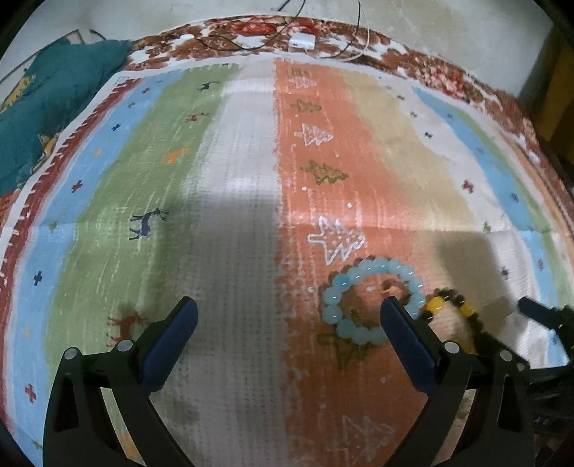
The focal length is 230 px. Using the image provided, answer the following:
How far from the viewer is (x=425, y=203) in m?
0.191

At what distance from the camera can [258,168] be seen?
19.0 cm

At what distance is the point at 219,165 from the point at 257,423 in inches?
7.65

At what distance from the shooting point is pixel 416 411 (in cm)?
9.4

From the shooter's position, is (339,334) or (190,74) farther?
(190,74)

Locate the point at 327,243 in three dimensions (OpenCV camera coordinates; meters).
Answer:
(0.028, 0.007, 0.157)

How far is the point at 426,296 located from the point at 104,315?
0.229 metres

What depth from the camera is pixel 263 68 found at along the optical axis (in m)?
0.332

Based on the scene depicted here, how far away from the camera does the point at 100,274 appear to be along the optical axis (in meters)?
0.124

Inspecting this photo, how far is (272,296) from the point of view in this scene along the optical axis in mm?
134

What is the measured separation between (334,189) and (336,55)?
496 mm

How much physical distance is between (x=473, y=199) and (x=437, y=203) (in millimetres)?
78

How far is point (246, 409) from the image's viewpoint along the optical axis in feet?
0.312

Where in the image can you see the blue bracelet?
[369,299]

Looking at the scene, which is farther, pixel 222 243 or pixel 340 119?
pixel 340 119

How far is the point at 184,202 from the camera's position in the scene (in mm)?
163

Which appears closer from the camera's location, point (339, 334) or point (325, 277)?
point (339, 334)

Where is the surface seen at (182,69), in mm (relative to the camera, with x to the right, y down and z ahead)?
(-221, -348, 348)
